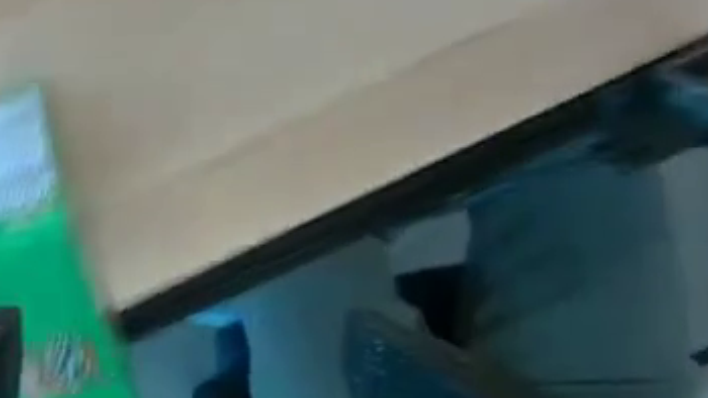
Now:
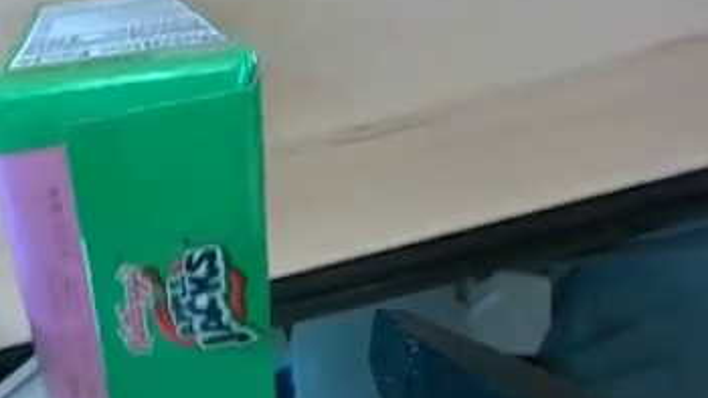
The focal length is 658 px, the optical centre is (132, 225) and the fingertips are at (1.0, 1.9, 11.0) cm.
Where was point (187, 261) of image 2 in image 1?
[55, 343]
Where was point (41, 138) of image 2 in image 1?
out of view
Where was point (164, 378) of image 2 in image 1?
out of view
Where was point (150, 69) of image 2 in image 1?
[5, 240]
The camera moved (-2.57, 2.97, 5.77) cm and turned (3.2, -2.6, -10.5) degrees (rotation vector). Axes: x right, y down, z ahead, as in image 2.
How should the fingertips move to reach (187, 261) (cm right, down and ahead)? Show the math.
In image 1: (55, 343)
Lens distortion: small
Corrected for the turn = (55, 343) rotated by (-3.2, 2.6, 10.5) degrees = (61, 367)
Parallax in x = 61 - 187 = -126 px
Pixels from centre = 61 - 132 = -71 px
Depth = (focal length * move right - pixels from centre * move ahead) / parallax = (658 * (-2.57) - (-71) * 5.77) / (-126) = (-1691.06 - (-409.67)) / (-126) = -1281.39 / (-126) = 10.2 cm
Right of the camera = (x - centre x) * depth / focal length = (187 - 132) * 10.2 / 658 = 0.9 cm
Down from the camera = (y - centre y) * depth / focal length = (261 - 225) * 10.2 / 658 = 0.6 cm
From the fingertips = (right, down, depth) - fingertips = (0.9, 0.6, 10.2) - (1.0, 1.9, 11.0) = (-0.1, -1.3, -0.8) cm
Would the fingertips close on that exact spot? maybe
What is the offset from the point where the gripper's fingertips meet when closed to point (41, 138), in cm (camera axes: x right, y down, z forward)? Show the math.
In image 1: out of view, so can't triangulate
Depth ≈ 9.6 cm
Right of the camera = (x - centre x) * depth / focal length = (41 - 132) * 9.6 / 658 = -1.3 cm
Down from the camera = (y - centre y) * depth / focal length = (138 - 225) * 9.6 / 658 = -1.3 cm
From the fingertips = (right, down, depth) - fingertips = (-1.3, -1.3, 9.6) - (1.0, 1.9, 11.0) = (-2.3, -3.2, -1.4) cm
Would the fingertips close on that exact spot? no
